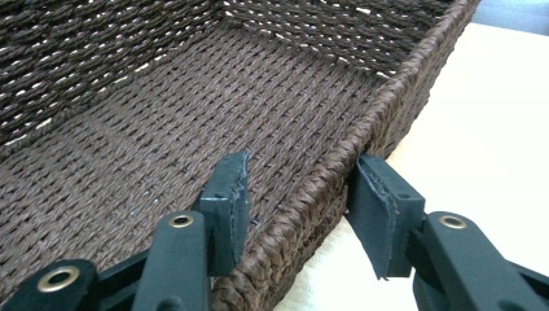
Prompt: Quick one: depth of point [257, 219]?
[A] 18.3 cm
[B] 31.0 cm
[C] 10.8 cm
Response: A

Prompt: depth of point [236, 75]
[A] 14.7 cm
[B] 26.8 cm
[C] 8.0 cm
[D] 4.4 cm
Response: B

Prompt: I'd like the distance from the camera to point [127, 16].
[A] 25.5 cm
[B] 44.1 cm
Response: A

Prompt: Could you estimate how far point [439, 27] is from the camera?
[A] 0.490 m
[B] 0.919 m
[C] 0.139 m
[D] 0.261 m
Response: C

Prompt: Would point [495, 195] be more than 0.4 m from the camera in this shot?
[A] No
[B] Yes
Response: A

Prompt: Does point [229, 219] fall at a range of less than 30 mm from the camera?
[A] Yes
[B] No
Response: B

